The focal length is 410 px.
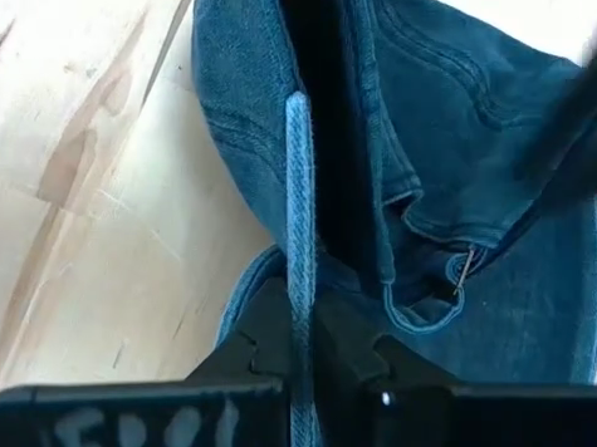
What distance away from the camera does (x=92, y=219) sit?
150 mm

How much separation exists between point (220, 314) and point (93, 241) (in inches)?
2.27

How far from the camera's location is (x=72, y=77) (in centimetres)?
15.2

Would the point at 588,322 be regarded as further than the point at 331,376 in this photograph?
Yes

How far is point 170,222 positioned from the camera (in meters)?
0.161

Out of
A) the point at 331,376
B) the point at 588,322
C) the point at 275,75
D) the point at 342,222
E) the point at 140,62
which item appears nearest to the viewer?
the point at 331,376

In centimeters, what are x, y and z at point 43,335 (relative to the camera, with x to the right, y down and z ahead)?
(-9.4, 4.2, 14.1)

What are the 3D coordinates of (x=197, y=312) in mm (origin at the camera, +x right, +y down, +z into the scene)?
(-41, 36, 162)

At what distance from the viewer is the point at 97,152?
153mm

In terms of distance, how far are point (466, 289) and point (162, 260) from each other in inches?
5.15

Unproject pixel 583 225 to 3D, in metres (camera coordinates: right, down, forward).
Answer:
(0.124, 0.001, 0.187)

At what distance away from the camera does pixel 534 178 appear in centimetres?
15.2

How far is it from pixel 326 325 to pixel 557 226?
0.151 metres

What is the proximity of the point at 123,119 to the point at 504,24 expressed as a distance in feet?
0.669

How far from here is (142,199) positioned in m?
0.158

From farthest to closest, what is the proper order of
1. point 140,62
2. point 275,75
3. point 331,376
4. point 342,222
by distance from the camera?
point 140,62, point 342,222, point 275,75, point 331,376

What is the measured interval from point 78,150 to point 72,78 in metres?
0.029

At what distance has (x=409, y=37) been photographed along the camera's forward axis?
18.5cm

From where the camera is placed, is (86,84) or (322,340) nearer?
(322,340)

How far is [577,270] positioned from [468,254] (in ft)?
0.196

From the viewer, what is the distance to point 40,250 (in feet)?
0.470

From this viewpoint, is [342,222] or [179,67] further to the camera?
[179,67]

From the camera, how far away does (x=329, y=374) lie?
0.077 m
